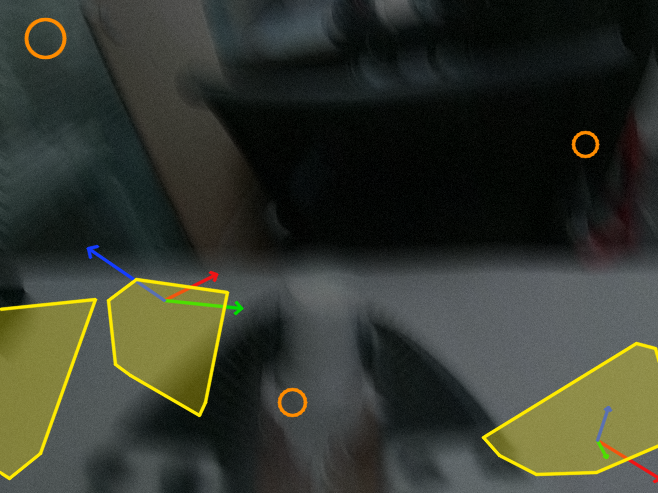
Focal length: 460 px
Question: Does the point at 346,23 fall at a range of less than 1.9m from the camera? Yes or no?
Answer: Yes

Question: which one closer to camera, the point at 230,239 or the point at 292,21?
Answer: The point at 230,239

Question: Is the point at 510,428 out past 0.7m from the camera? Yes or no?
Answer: No

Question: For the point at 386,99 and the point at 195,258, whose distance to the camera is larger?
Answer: The point at 195,258

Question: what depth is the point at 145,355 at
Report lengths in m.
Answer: About 0.47m

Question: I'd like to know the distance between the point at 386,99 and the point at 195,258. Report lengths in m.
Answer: About 1.02m

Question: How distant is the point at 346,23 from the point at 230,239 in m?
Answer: About 0.71m

